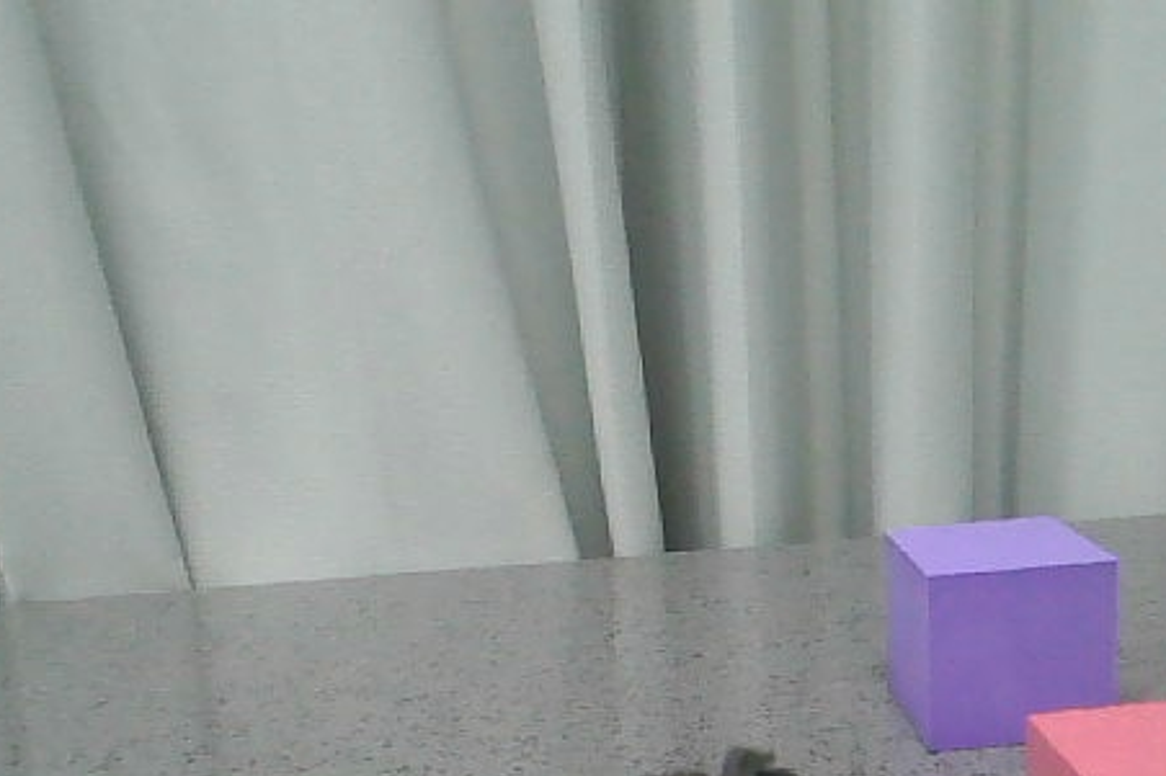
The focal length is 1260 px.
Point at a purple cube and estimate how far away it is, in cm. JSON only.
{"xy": [1002, 604], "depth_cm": 39.5}
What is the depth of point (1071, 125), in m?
0.640
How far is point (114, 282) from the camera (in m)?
0.629
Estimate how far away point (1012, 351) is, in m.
0.694
